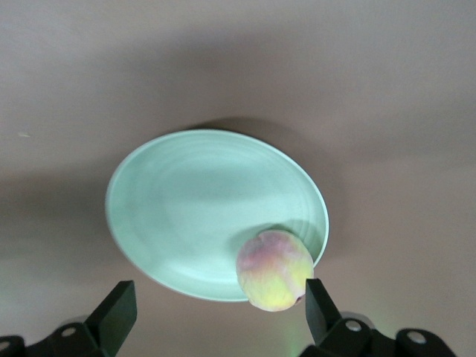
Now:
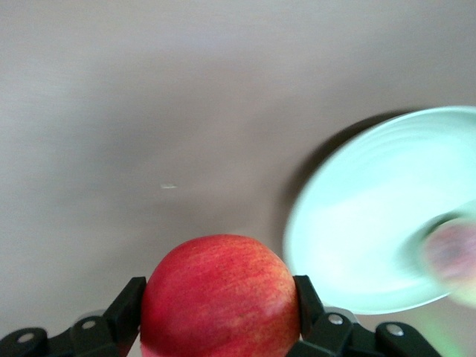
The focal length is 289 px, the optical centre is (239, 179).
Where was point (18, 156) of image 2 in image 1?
out of view
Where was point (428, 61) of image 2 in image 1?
[246, 87]
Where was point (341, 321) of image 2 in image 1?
on the gripper
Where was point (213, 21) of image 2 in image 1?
out of view
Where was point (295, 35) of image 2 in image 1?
[125, 31]
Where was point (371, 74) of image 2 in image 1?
[194, 84]
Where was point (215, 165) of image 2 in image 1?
[62, 126]
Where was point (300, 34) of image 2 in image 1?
[128, 32]
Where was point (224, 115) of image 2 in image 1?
[67, 85]
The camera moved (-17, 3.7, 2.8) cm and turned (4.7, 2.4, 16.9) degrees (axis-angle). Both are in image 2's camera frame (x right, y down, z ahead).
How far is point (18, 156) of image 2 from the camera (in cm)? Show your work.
In image 1: out of view, so can't triangulate
Estimated depth ~ 23.3 cm
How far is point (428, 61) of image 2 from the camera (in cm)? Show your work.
In image 1: (246, 87)
Lens distortion: small
Without the rotation = (246, 87) rotated by (-4.7, -2.4, -16.9) degrees = (211, 116)
Parallax in x = 211 - 428 = -217 px
Pixels from centre = 211 - 239 = -28 px
Depth = (focal length * move right - pixels from centre * move ahead) / parallax = (289 * (-17) - (-28) * 2.8) / (-217) = (-4913 - (-78.4)) / (-217) = -4834.6 / (-217) = 22.3 cm
